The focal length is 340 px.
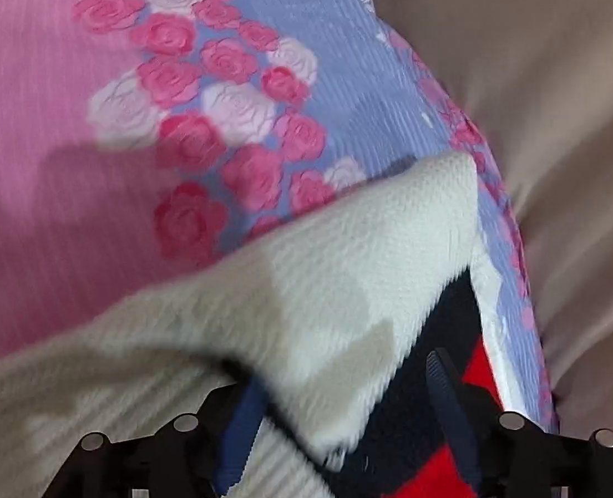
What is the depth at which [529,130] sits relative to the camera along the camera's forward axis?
0.32 m

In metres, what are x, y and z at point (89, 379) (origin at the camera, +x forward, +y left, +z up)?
(0.103, 0.084, -0.046)

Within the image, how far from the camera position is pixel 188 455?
2.60 inches

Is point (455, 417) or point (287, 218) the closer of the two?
point (455, 417)

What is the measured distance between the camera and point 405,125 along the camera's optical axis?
0.27 metres

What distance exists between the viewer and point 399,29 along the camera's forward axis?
1.174ft

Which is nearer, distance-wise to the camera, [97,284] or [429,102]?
[97,284]

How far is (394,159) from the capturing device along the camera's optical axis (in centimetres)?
25.0

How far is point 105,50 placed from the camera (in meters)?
0.14

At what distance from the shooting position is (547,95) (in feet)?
0.91

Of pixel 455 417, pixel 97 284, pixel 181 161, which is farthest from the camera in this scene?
pixel 181 161

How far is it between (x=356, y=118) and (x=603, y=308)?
37.1cm

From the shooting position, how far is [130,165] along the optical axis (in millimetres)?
138

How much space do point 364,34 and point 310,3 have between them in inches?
2.38

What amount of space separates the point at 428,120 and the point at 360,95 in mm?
95

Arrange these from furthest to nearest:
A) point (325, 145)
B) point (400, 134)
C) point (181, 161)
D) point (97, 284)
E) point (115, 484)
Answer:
1. point (400, 134)
2. point (325, 145)
3. point (181, 161)
4. point (97, 284)
5. point (115, 484)

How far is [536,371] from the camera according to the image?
1.241ft

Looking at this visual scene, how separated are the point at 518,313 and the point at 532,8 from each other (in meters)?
0.36

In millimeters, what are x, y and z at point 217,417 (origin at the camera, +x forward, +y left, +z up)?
(80, 25, -44)

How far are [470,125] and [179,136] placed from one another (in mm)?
359

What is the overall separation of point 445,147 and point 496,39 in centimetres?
15.3

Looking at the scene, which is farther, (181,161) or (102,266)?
(181,161)

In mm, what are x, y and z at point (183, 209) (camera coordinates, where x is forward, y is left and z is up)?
(150, 57, 19)
